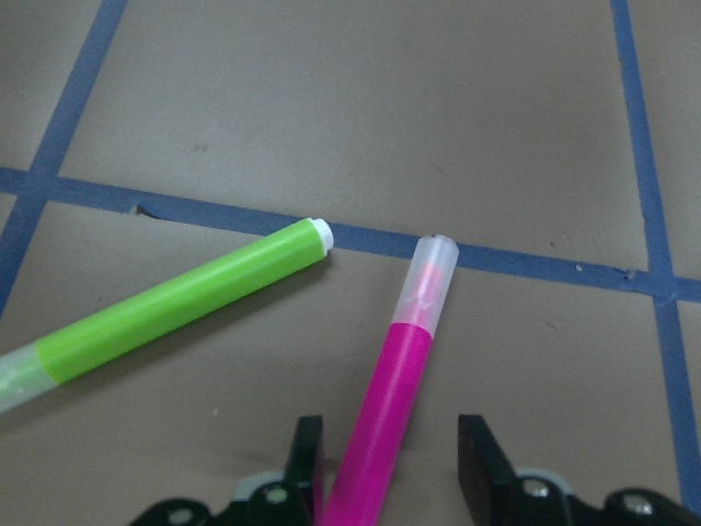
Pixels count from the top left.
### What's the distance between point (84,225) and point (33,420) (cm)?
6.7

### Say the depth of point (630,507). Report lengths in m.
0.103

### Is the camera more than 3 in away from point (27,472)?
Yep.

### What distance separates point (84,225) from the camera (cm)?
18.1

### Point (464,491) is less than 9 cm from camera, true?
Nope.

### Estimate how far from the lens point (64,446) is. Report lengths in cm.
15.3

